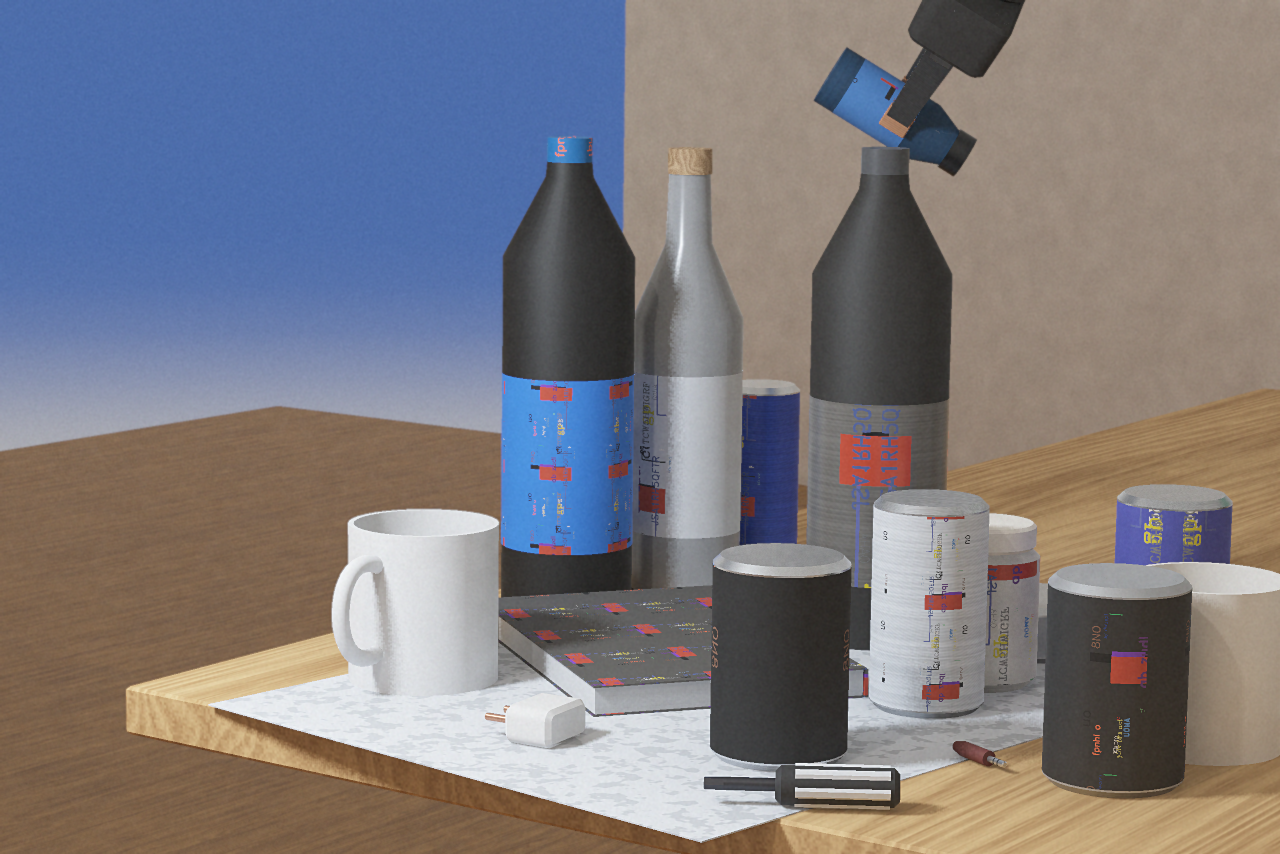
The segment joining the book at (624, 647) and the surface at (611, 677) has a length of 0.08 meters.
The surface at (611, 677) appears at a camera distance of 1.66 meters.
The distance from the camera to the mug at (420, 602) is 1.67 meters.
